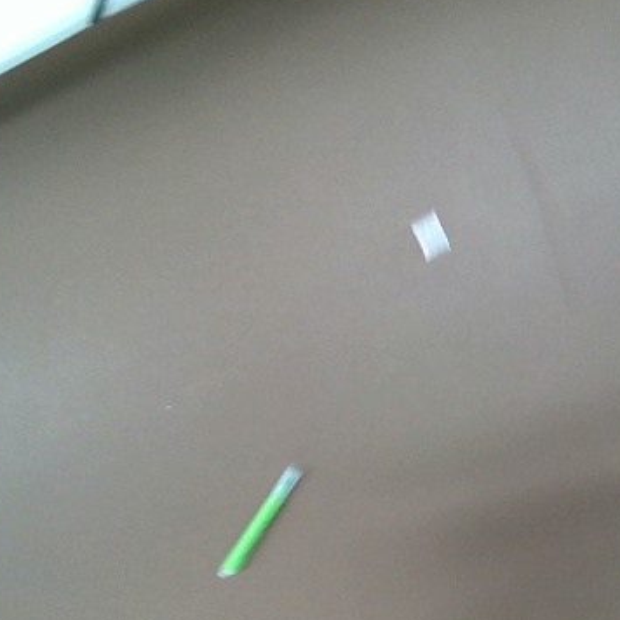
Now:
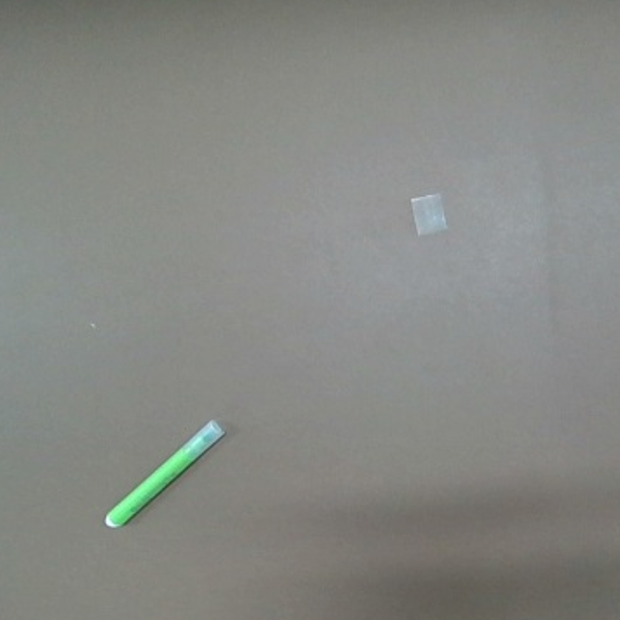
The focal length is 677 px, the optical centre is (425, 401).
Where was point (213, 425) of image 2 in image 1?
[290, 470]
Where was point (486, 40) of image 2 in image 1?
[441, 59]
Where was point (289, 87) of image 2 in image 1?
[277, 154]
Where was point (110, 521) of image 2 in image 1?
[224, 573]
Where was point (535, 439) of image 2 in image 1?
[580, 417]
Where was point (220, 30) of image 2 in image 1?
[204, 121]
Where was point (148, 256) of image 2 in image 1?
[197, 337]
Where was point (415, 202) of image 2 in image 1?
[416, 230]
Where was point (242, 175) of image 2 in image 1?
[257, 244]
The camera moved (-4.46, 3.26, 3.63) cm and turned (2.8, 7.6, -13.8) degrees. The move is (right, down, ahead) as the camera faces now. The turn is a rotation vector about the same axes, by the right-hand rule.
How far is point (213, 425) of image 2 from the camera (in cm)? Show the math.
In image 1: (290, 470)
Lens distortion: small
Without the rotation = (290, 470) rotated by (-2.8, -7.6, 13.8) degrees = (176, 460)
Disparity in x = 176 - 213 = -37 px
Pixels from centre = 176 - 425 = -249 px
Depth = (focal length * move right - pixels from centre * move ahead) / disparity = (677 * (-4.46) - (-249) * 3.63) / (-37) = (-3019.42 - (-903.87)) / (-37) = -2115.55 / (-37) = 57.2 cm
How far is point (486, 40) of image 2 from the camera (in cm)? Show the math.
In image 1: (441, 59)
Lens distortion: small
Without the rotation = (441, 59) rotated by (-2.8, -7.6, 13.8) degrees = (428, 103)
Disparity in y = 103 - 40 = 63 px
Pixels from centre = 103 - 401 = -298 px
Depth = (focal length * move down - pixels from centre * move ahead) / disparity = (677 * 3.26 - (-298) * 3.63) / 63 = (2207.02 - (-1081.74)) / 63 = 3288.76 / 63 = 52.2 cm
